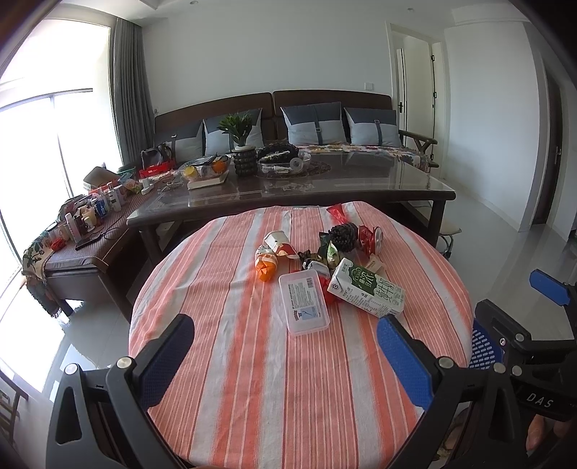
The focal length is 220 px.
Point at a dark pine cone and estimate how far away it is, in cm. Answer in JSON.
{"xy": [343, 236], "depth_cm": 39.1}
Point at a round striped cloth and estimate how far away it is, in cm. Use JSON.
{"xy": [255, 394], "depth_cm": 22.9}
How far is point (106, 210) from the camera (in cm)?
92.6
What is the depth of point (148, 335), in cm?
29.5
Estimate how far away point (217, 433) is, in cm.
18.4
